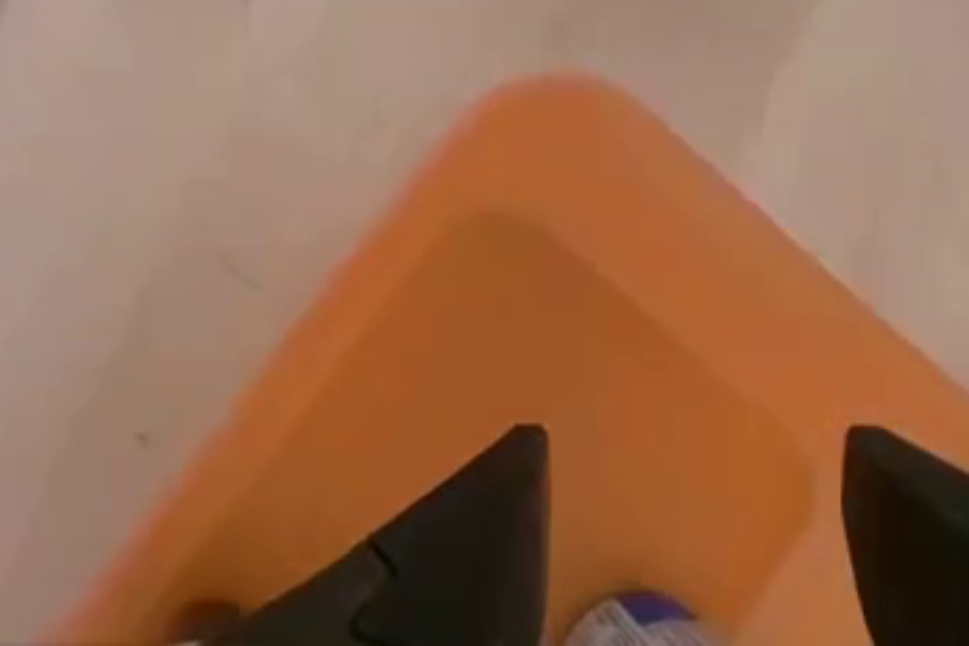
* **the orange plastic tray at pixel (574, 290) axial distance ahead of gripper:** 9.1 cm
* **required lateral move for the orange plastic tray:** Left
